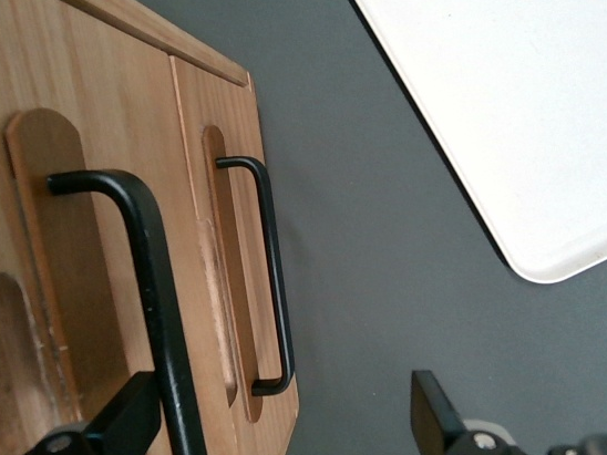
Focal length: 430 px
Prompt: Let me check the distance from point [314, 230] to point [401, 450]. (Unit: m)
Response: Around 0.251 meters

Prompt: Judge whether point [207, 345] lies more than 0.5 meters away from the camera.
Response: No

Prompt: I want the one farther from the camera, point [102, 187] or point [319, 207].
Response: Point [319, 207]

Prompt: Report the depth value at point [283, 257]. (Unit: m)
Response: Around 0.426 meters

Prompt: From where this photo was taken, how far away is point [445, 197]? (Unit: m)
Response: Around 0.386 meters

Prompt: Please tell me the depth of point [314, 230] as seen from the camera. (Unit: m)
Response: Around 0.415 meters

